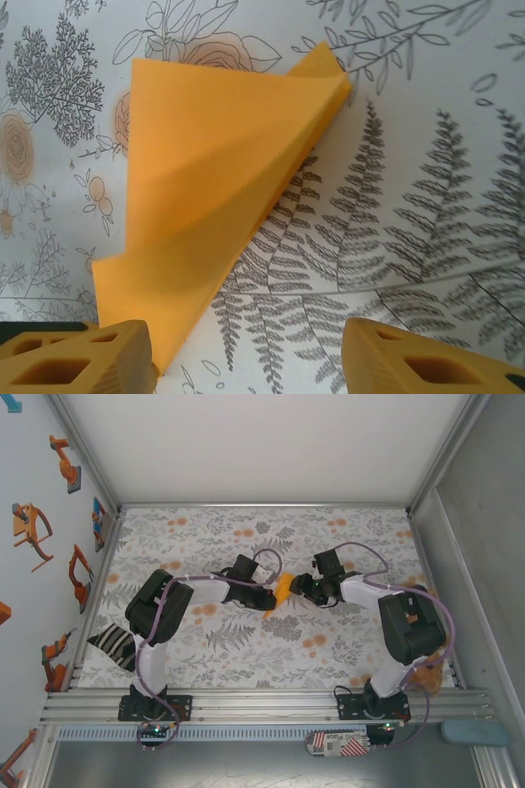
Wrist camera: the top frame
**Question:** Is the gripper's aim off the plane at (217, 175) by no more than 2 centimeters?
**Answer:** no

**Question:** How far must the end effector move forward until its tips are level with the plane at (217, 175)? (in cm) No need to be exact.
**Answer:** 4 centimeters

